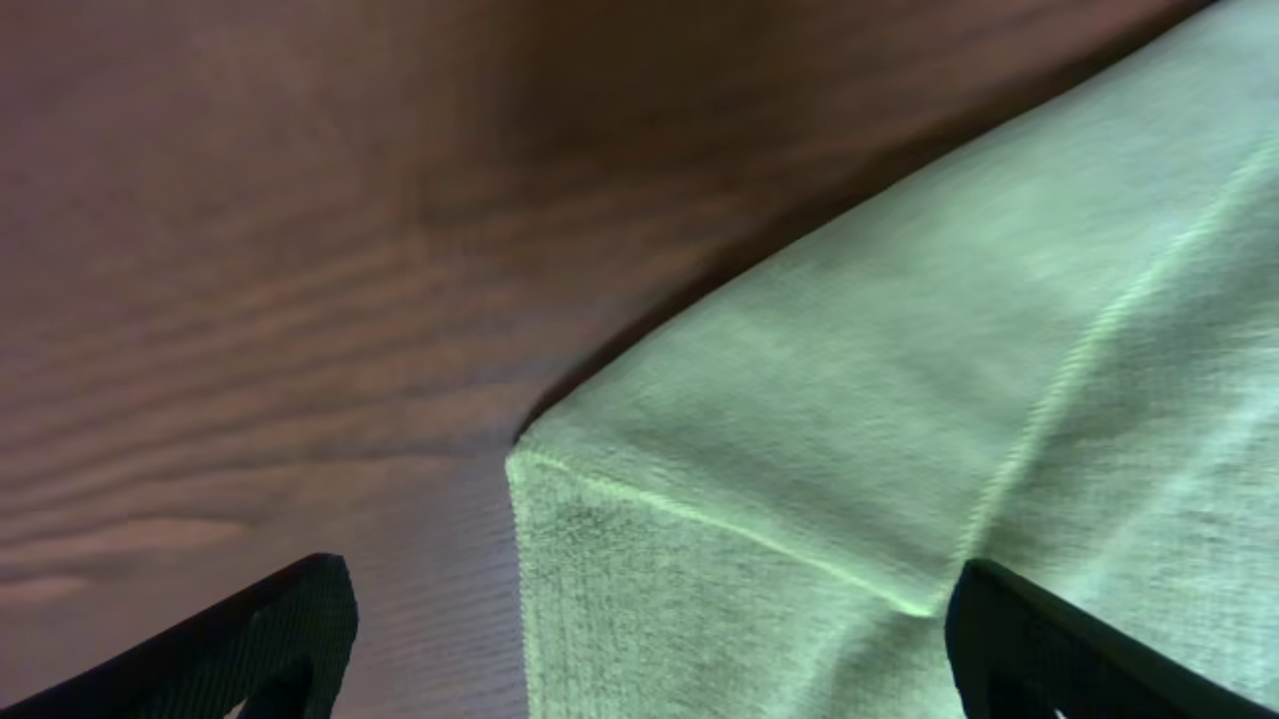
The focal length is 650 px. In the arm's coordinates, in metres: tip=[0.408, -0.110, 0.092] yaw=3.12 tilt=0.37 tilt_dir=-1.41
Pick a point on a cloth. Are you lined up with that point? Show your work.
Cloth: at (974, 386)
Going straight down, the gripper lands at: (664, 443)
Error right in the image ≈ 0.089 m
Error up in the image ≈ 0.019 m
Image right, in the arm's axes = (cos(yaw), sin(yaw)) = (cos(3.12), sin(3.12)) = (-1.000, 0.022)
Image up, in the arm's axes = (-sin(yaw), cos(yaw)) = (-0.022, -1.000)
Move = error right * image right + error up * image up = 0.089 * (-1.000, 0.022) + 0.019 * (-0.022, -1.000) = (-0.089, -0.017) m
Target = tip + move = (0.408, -0.110) + (-0.089, -0.017) = (0.319, -0.127) m
Distance to move = sqrt((-0.089)^2 + (-0.017)^2) = 0.091 m
Lined up (within 0.02 m)? 0.091 >= 0.02, so no
